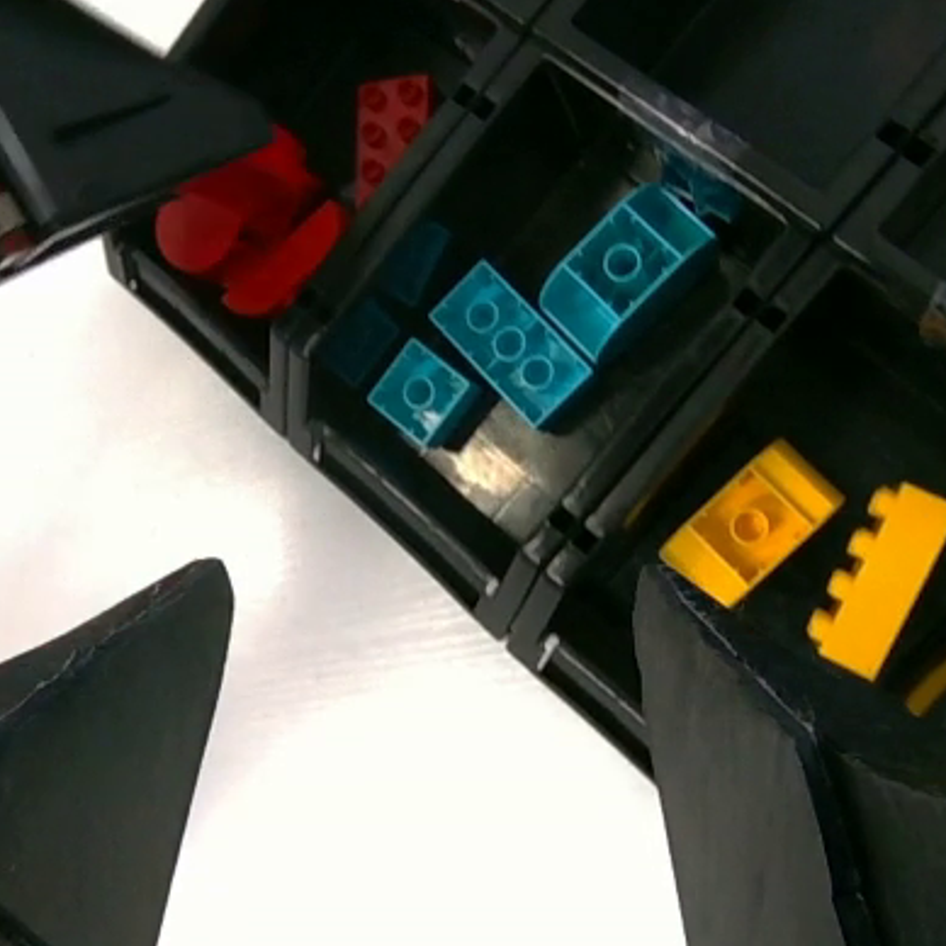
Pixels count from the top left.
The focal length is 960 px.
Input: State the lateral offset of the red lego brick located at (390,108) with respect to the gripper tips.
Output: Left: 2.6 cm.
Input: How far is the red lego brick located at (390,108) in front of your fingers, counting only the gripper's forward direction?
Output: 28.4 cm.
